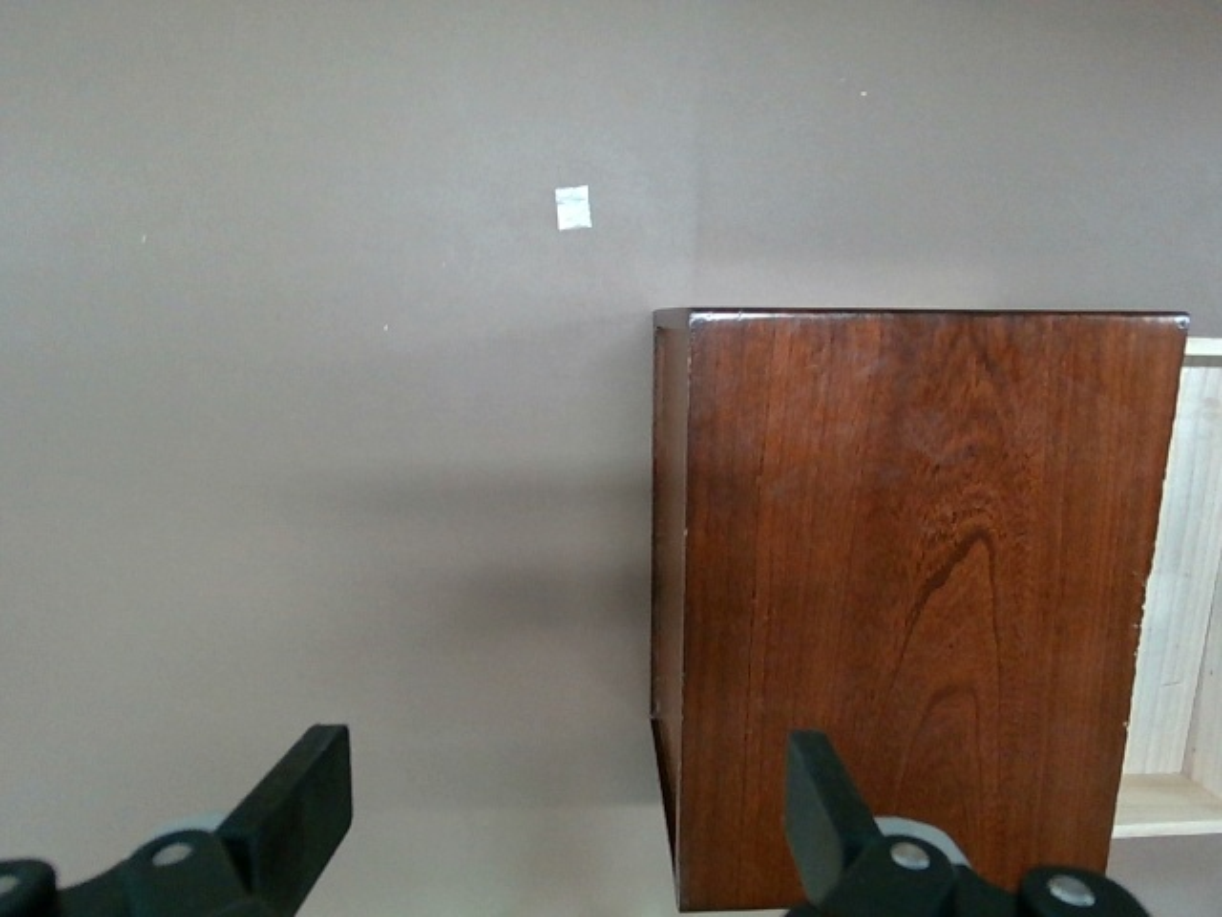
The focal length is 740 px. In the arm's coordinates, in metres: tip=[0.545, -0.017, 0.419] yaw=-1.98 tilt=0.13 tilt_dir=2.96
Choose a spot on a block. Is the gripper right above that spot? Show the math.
Block: at (905, 501)
Going straight down, the gripper lands at: (586, 429)
Offset right in the picture ≈ 0.167 m
Offset up in the picture ≈ -0.007 m
Picture right, in the arm's axes = (cos(yaw), sin(yaw)) = (cos(-1.98), sin(-1.98)) = (-0.398, -0.917)
Picture up, in the arm's axes = (-sin(yaw), cos(yaw)) = (0.917, -0.398)
Move = offset right * picture right + offset up * picture up = 0.167 * (-0.398, -0.917) + (-0.007) * (0.917, -0.398) = (-0.073, -0.150) m
Target = tip + move = (0.545, -0.017) + (-0.073, -0.150) = (0.472, -0.167) m
Distance to move = sqrt((-0.073)^2 + (-0.150)^2) = 0.167 m
Lined up (within 0.02 m)? 0.167 >= 0.02, so no
